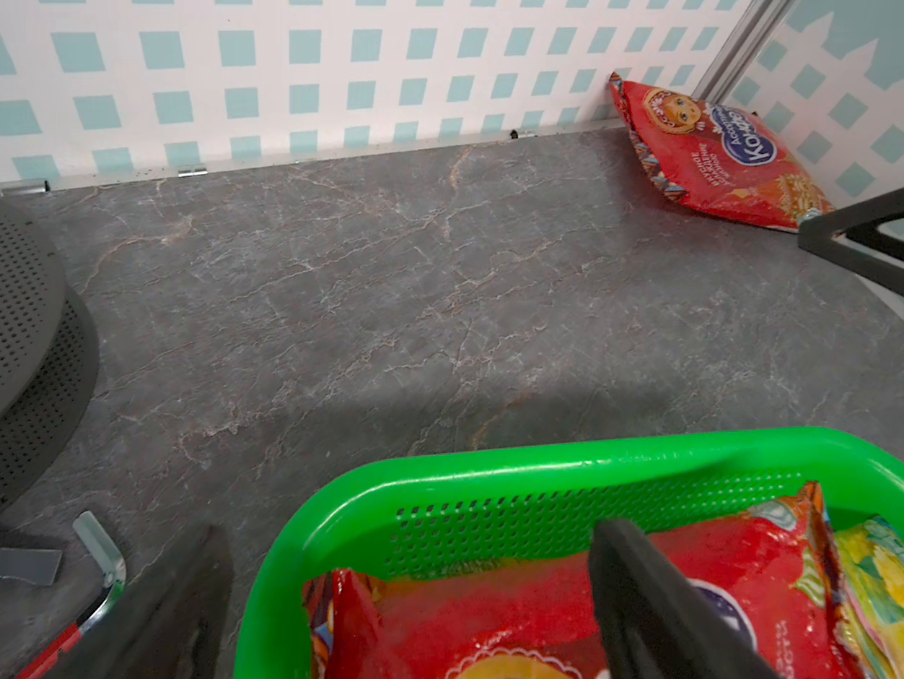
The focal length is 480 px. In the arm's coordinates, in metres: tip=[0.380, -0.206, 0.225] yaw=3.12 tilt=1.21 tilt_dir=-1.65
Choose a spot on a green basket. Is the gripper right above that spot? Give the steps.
Green basket: pixel (417, 515)
Where the gripper would land: (355, 633)
Offset right in the picture ≈ 0.030 m
Offset up in the picture ≈ 0.050 m
Picture right, in the arm's axes = (cos(yaw), sin(yaw)) = (cos(3.12), sin(3.12)) = (-1.000, 0.022)
Picture up, in the arm's axes = (-sin(yaw), cos(yaw)) = (-0.022, -1.000)
Move = offset right × picture right + offset up × picture up = 0.030 × (-1.000, 0.022) + 0.050 × (-0.022, -1.000) = (-0.031, -0.049) m
Target = tip + move = (0.380, -0.206) + (-0.031, -0.049) = (0.349, -0.255) m
Length of the move = √((-0.031)² + (-0.049)²) = 0.058 m
Lined up (within 0.02 m)? 0.058 ≥ 0.02, so no
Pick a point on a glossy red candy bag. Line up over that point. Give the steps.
Glossy red candy bag: pixel (475, 647)
Where the gripper would land: (355, 633)
Offset right in the picture ≈ 0.039 m
Offset up in the picture ≈ -0.003 m
Picture right, in the arm's axes = (cos(yaw), sin(yaw)) = (cos(3.12), sin(3.12)) = (-1.000, 0.022)
Picture up, in the arm's axes = (-sin(yaw), cos(yaw)) = (-0.022, -1.000)
Move = offset right × picture right + offset up × picture up = 0.039 × (-1.000, 0.022) + (-0.003) × (-0.022, -1.000) = (-0.039, 0.004) m
Target = tip + move = (0.380, -0.206) + (-0.039, 0.004) = (0.341, -0.202) m
Length of the move = √((-0.039)² + 0.004²) = 0.039 m
Lined up before moving (within 0.02 m)? 0.039 ≥ 0.02, so no
